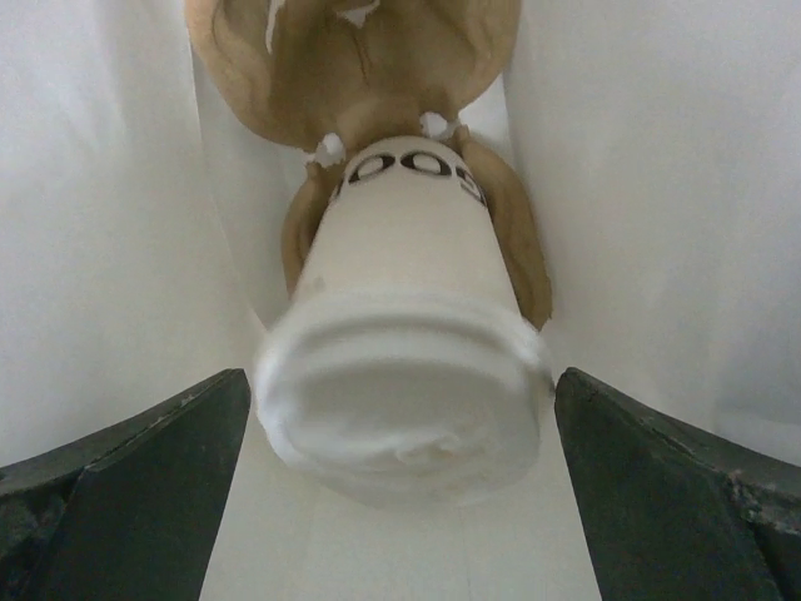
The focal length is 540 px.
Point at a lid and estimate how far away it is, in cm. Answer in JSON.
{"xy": [402, 382], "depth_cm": 13.3}
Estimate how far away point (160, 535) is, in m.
0.097
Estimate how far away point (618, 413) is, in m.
0.105
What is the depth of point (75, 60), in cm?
24.7
